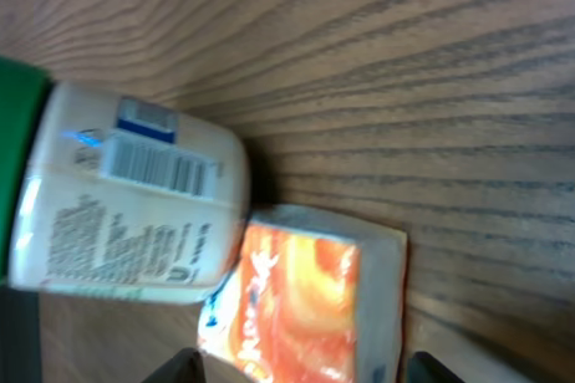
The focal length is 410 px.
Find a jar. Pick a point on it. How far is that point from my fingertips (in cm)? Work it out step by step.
Where the fingertips would meet: at (308, 370), depth ≈ 9.5 cm
Jar: at (81, 185), depth ≈ 10.3 cm
Forward = object depth − fingertip depth = 10.3 − 9.5 = 0.8 cm
Right of the fingertips ≈ -5.8 cm
Down from the fingertips ≈ -4.4 cm
Distance = √(forward² + right² + down²) = √(0.8² + (-5.8)² + (-4.4)²) = 7.3 cm
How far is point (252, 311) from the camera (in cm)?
12.2
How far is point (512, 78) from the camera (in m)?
0.09
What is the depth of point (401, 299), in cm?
11.6
